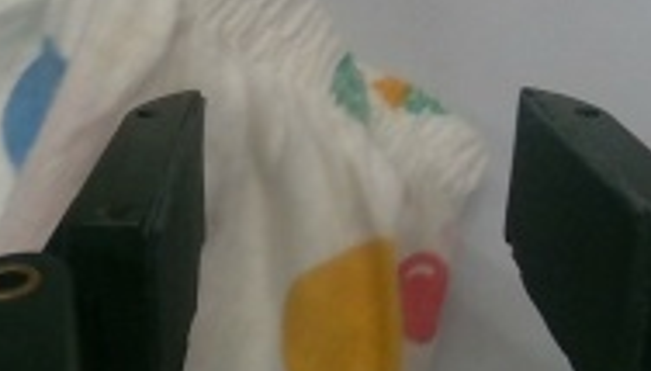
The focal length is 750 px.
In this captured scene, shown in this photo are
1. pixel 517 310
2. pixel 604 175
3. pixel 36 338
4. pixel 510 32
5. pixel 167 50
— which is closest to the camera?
pixel 36 338

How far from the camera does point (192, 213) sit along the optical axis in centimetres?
8.8

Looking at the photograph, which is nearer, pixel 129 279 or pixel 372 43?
pixel 129 279

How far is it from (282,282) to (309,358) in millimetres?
10

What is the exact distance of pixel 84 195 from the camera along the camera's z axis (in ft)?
0.244

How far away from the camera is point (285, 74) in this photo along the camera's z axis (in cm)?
12.7

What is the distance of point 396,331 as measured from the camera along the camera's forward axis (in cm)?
10.2

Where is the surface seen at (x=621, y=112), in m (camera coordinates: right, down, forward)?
(0.058, -0.014, 0.149)

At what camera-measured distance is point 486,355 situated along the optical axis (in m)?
0.134

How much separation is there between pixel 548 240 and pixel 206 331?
0.145ft

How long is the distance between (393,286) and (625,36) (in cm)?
8.5

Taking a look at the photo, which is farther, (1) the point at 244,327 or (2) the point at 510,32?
(2) the point at 510,32

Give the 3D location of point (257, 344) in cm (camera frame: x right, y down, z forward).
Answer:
(-0.9, 2.0, 9.9)

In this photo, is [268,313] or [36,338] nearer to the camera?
[36,338]

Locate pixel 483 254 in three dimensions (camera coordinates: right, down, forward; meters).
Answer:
(0.027, 0.012, 0.132)

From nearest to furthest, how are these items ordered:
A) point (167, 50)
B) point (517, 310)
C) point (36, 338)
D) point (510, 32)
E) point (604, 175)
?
1. point (36, 338)
2. point (604, 175)
3. point (167, 50)
4. point (517, 310)
5. point (510, 32)

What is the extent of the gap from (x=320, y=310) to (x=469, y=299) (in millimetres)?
45

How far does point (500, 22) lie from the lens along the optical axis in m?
0.158

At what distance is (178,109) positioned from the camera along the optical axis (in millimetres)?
94

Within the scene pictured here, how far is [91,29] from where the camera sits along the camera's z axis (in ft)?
0.378

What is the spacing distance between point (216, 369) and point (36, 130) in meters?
0.046

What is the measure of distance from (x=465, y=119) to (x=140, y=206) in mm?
84

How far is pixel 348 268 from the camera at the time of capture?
10.3cm
